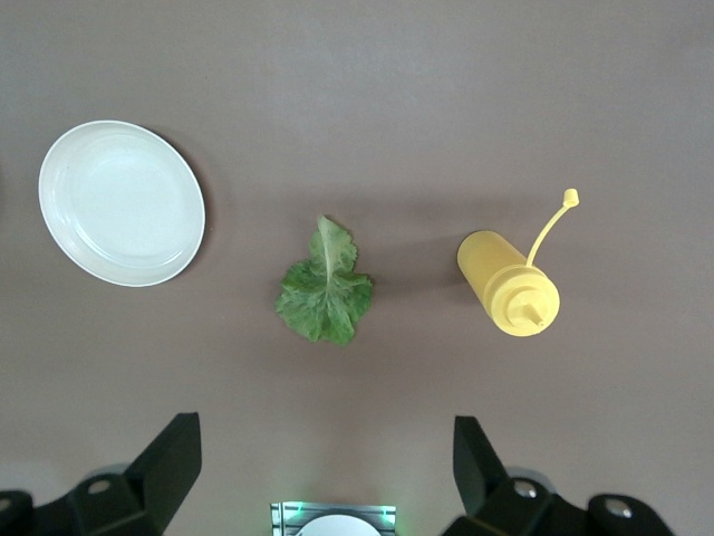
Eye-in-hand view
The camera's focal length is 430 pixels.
Would a coin placed midway between the yellow bottle at (x=519, y=296) and the leaf be on the left of the leaf in the photo?
Answer:
No.
Relative to the yellow bottle at (x=519, y=296), does the leaf belong to the foreground or the background of the shot?
Answer:
The background.
Tallying items from right to left across the image, does the leaf get tallied before the yellow bottle at (x=519, y=296)?
Answer:
No.
Which statement about distance from the camera is true: the yellow bottle at (x=519, y=296) is nearer or the leaf is nearer?
Answer:
The yellow bottle is nearer.
